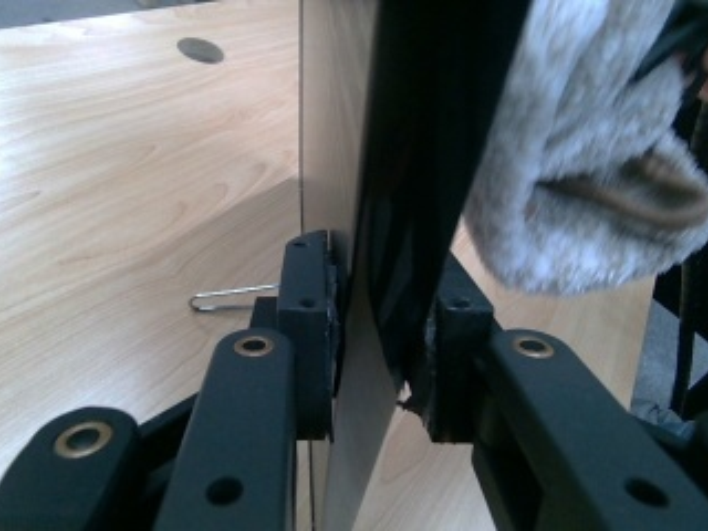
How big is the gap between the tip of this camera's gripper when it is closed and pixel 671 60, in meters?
0.13

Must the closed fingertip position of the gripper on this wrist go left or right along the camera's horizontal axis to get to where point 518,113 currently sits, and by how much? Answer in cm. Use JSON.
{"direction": "right", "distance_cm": 4.4}

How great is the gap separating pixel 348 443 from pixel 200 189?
302mm

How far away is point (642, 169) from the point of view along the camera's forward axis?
175mm

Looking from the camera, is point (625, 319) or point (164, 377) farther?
point (625, 319)

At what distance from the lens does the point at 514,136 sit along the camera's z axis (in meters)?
0.14

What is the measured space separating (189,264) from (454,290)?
25.8cm

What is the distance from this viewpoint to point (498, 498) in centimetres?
7.4

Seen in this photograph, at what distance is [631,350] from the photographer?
441 mm

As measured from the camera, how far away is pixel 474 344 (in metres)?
0.08

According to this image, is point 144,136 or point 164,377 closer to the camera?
point 164,377

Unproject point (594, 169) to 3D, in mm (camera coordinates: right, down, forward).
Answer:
(80, -32, 167)

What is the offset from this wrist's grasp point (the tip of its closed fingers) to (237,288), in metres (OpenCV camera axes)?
(-0.078, 0.014, 0.203)

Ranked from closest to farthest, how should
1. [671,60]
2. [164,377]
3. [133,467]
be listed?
[133,467]
[671,60]
[164,377]

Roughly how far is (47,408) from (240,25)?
1.605ft

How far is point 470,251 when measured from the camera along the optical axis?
0.44m

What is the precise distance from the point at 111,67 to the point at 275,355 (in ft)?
1.46

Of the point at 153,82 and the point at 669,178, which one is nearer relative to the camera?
the point at 669,178

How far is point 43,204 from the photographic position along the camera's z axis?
0.971ft

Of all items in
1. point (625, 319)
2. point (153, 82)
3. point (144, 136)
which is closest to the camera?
point (144, 136)

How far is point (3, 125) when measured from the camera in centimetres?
32.4

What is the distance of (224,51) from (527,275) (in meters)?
0.46

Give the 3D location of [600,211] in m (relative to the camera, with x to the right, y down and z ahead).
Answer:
(0.084, -0.019, 0.172)

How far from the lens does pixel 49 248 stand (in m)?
0.28

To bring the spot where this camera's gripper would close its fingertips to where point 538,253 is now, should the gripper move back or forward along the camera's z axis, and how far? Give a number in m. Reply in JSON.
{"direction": "forward", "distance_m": 0.048}

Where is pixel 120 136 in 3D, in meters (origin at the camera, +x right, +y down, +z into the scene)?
(-0.184, -0.102, 0.364)

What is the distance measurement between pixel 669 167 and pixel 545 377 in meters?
0.14
